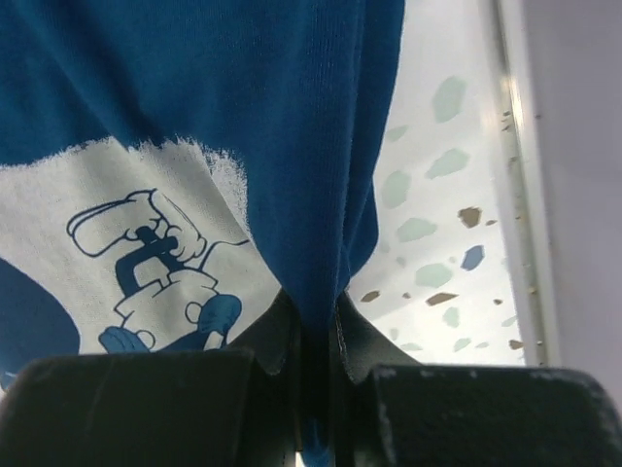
Question: What's the range from the camera to pixel (222, 292)?
(A) 10 centimetres
(B) 17 centimetres
Answer: B

Question: Of pixel (89, 226) and pixel (362, 259), which sits deeper in the scene?
(A) pixel (362, 259)
(B) pixel (89, 226)
Answer: A

Question: When you look at this picture and think about how far things are from the camera, which would you say is nearer, pixel (525, 246) or pixel (140, 130)?
(A) pixel (525, 246)
(B) pixel (140, 130)
Answer: B

Question: how far pixel (140, 130) from pixel (222, 292)
(A) 29 centimetres
(B) 7 centimetres
(C) 15 centimetres
Answer: B

